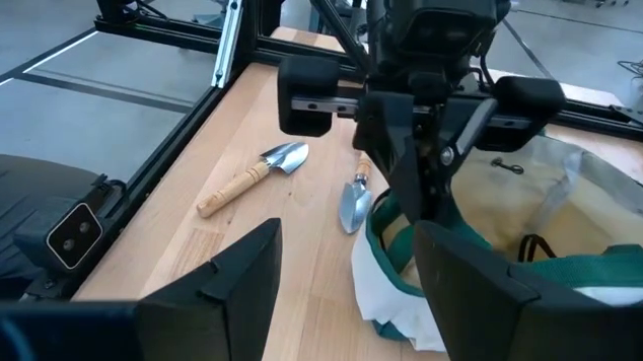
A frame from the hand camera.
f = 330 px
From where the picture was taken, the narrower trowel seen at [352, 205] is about 37 centimetres away.
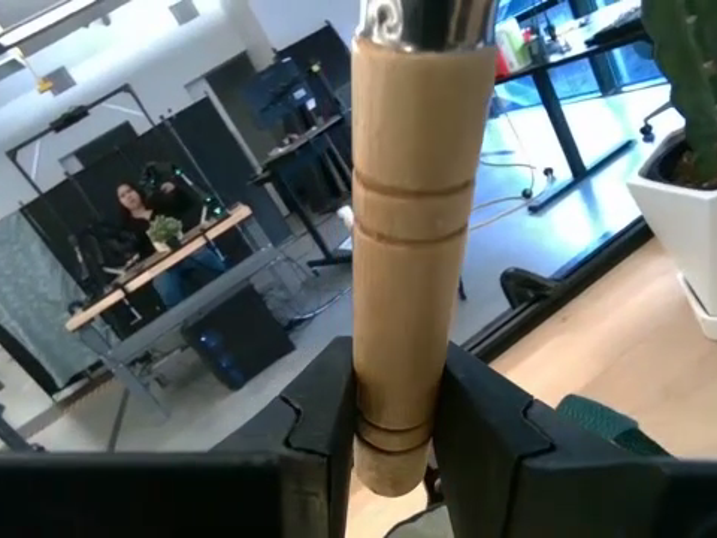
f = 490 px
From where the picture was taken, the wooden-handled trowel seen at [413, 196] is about 6 centimetres away.
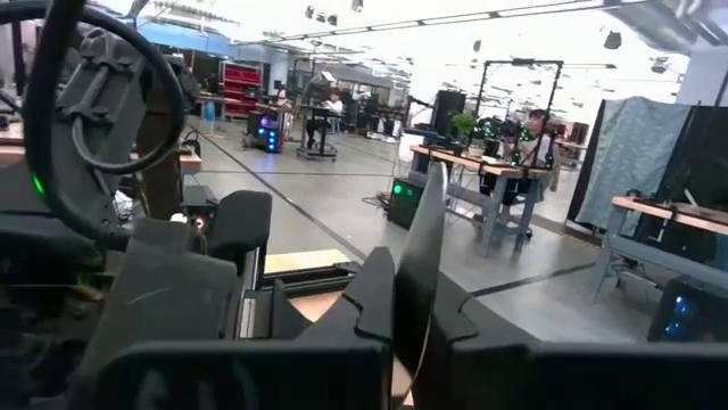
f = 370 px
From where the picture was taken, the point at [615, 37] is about 460 centimetres away.
